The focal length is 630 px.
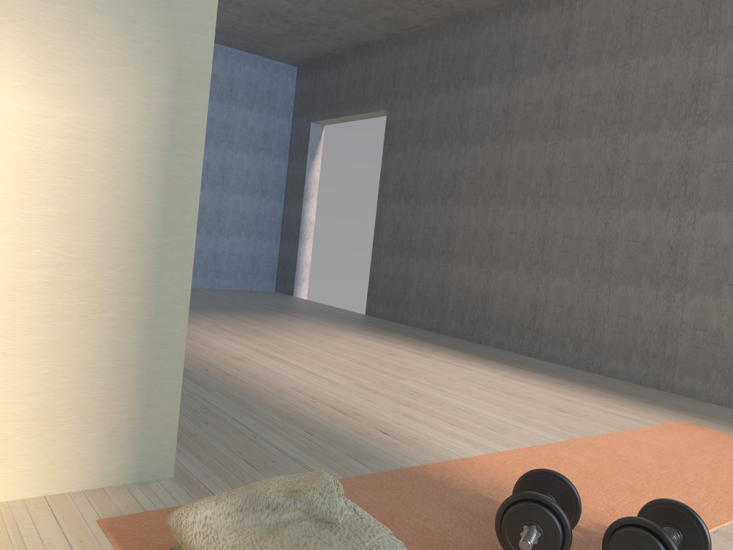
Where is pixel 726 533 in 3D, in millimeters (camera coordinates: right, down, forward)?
(1025, 738, 1810)

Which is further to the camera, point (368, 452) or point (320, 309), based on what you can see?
point (320, 309)

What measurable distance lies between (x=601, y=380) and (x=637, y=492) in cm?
210

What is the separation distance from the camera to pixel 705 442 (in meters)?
2.79

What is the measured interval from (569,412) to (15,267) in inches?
99.3

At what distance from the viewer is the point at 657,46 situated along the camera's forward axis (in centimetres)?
409

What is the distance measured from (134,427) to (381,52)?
5.48 meters

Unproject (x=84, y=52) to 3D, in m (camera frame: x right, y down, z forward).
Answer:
(-0.68, -0.54, 1.54)

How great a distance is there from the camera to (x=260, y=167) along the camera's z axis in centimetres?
762

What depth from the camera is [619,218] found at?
4.23 meters

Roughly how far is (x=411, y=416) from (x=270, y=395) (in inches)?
24.8

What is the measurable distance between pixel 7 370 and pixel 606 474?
189 centimetres

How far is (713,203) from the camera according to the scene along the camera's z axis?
3.76 meters

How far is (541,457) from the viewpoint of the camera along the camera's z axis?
2.32 m

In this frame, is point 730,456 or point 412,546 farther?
point 730,456

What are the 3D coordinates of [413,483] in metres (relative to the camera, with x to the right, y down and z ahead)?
(0.14, 0.63, 1.94)

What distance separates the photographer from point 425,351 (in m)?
4.46

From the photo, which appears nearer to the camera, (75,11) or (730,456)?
(75,11)

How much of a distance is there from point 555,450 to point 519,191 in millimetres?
2857

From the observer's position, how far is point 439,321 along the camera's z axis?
5.55m

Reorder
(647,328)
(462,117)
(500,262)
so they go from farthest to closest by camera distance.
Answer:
(462,117), (500,262), (647,328)

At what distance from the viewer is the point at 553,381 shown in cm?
387

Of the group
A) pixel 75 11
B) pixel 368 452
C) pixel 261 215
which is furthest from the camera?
pixel 261 215
